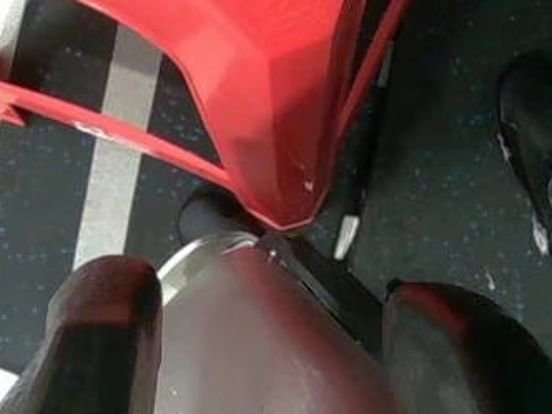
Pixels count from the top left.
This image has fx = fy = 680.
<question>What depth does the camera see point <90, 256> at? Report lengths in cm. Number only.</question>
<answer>66.3</answer>
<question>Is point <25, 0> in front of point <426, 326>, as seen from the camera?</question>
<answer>Nope</answer>
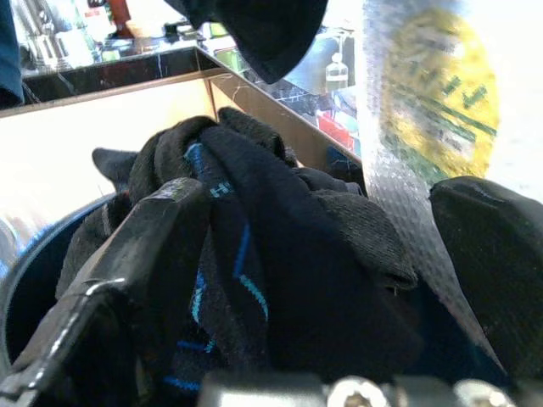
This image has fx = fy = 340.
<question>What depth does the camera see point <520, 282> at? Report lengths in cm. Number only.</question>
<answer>6.7</answer>
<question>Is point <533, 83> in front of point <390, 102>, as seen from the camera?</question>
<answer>Yep</answer>
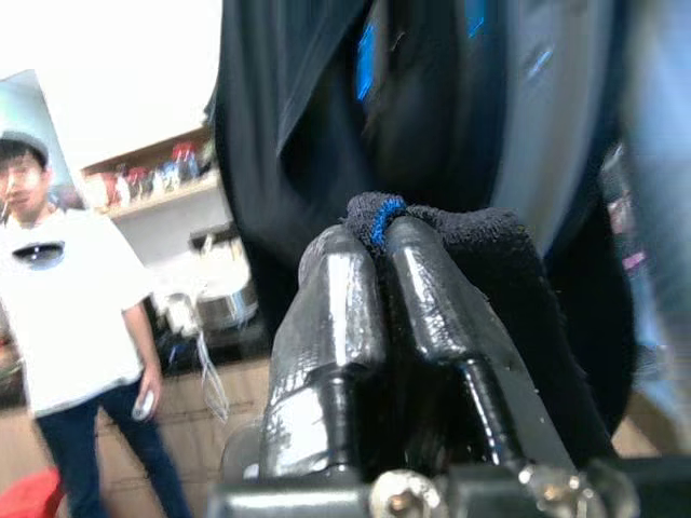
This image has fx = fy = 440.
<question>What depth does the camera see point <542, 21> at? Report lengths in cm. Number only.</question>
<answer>19.7</answer>
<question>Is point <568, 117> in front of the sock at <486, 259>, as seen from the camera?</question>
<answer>Nope</answer>
